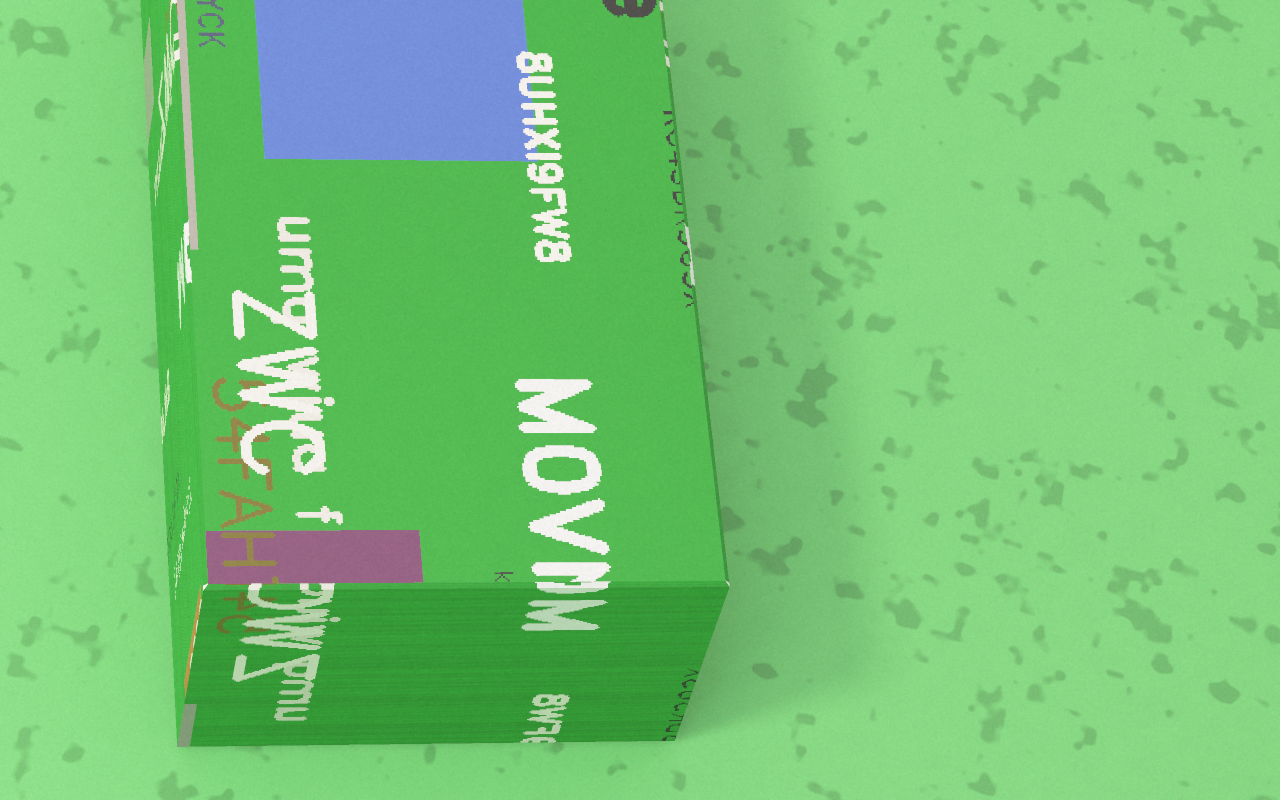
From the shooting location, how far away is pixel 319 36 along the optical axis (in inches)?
35.36

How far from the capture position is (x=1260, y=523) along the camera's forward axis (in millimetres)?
948

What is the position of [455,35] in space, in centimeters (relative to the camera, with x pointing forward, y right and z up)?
(90.3, -3.4, 6.7)

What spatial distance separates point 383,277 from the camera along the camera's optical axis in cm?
87.3

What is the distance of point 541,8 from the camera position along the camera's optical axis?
35.80 inches

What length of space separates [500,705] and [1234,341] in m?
0.180

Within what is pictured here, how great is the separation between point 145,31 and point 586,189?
115mm

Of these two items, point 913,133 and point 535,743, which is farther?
point 913,133

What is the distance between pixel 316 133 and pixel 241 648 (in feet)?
0.321

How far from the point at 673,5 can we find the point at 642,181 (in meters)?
0.106

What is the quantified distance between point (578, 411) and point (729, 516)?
2.90 inches

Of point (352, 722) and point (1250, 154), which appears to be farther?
point (1250, 154)

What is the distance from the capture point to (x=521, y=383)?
86.6cm

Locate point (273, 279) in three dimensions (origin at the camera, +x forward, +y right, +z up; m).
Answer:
(0.870, -0.065, 0.021)

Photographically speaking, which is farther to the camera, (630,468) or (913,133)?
(913,133)

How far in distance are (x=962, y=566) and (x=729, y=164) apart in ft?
0.323

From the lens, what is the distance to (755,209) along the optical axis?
3.175 feet

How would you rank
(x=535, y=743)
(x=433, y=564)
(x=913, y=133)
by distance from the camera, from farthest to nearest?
(x=913, y=133) > (x=535, y=743) > (x=433, y=564)

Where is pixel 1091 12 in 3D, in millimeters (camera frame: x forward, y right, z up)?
(1006, 93, 80)

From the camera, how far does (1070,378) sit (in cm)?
95.9

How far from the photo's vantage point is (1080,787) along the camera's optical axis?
2.992 feet

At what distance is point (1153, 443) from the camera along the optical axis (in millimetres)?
954

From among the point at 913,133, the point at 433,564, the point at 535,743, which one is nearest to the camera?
the point at 433,564
